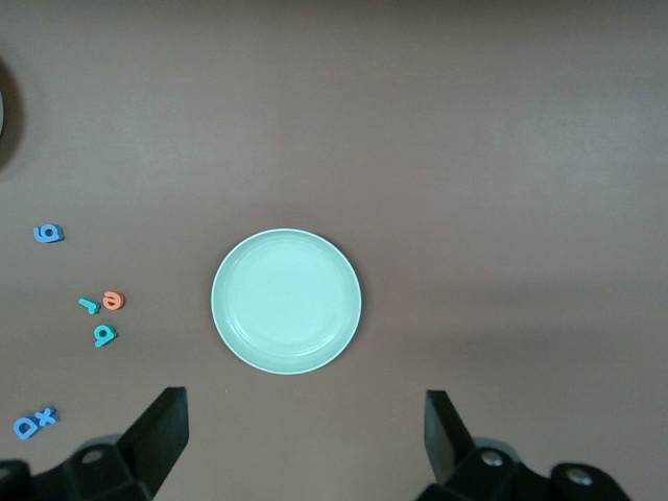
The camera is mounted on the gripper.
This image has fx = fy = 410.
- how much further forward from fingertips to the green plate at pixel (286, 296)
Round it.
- 0.39 m.
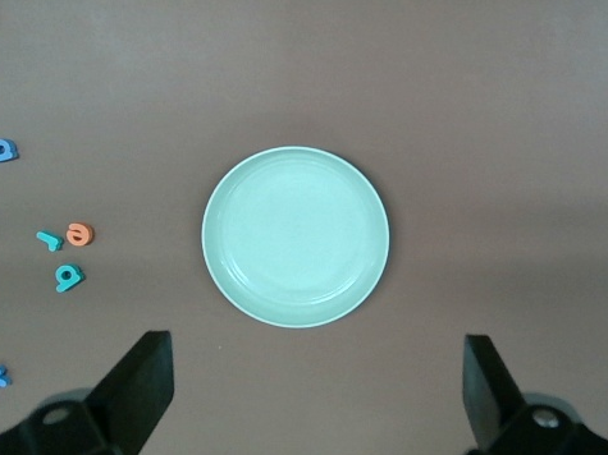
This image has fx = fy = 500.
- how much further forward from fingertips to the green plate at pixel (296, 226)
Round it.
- 0.38 m.
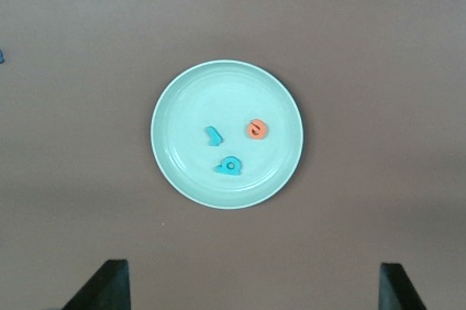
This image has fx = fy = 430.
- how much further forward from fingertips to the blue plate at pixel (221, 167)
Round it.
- 0.41 m.
